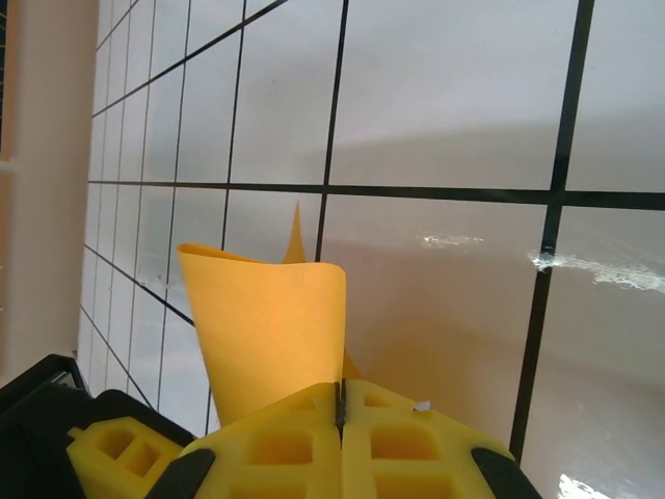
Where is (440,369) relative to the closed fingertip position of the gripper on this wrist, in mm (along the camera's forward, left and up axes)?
(43, -34, -4)

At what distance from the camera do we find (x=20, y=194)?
62.6 centimetres

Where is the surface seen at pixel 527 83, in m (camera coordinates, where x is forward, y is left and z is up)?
(0.116, -0.056, 0.048)

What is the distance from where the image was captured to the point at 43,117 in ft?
2.063

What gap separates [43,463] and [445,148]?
17.1cm

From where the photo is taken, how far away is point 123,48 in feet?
1.627

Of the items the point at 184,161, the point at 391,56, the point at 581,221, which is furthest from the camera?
the point at 184,161

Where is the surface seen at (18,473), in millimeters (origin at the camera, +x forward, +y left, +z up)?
(135, 104, -73)

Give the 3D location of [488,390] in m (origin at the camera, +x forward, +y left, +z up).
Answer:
(0.122, -0.047, -0.041)

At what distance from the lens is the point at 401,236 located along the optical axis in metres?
0.151

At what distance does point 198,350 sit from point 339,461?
0.827 ft

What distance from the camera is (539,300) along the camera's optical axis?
11.2cm

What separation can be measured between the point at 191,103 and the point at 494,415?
29.7cm

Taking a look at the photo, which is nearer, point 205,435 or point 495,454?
point 495,454

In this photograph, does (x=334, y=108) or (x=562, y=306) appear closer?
(x=562, y=306)

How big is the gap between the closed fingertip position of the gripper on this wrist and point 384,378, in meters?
0.065

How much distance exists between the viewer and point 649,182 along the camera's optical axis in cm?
9.4

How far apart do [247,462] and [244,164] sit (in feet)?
0.673

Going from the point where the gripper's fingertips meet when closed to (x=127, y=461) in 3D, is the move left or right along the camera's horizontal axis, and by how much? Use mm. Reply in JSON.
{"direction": "left", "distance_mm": 69}

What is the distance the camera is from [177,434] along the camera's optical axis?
0.146m

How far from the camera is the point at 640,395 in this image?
0.094 metres

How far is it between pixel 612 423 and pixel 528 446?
2.4cm

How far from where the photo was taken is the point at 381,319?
0.514 ft

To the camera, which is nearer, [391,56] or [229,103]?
[391,56]

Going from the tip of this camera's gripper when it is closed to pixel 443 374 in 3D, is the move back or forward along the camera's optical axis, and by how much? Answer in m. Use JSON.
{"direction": "forward", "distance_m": 0.042}

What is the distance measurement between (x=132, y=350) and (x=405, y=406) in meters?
0.416

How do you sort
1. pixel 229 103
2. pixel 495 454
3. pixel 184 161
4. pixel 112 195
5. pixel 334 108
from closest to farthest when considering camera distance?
pixel 495 454 → pixel 334 108 → pixel 229 103 → pixel 184 161 → pixel 112 195
